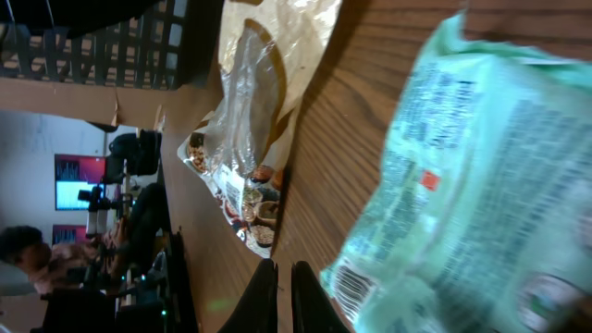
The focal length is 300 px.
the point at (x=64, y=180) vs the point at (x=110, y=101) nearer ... the point at (x=110, y=101)
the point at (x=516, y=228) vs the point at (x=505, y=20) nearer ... the point at (x=516, y=228)
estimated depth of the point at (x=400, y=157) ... 10.1 cm
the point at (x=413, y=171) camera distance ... 9.6 cm
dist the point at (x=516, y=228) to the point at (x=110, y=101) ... 85.3 cm
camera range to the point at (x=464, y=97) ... 8.2 cm
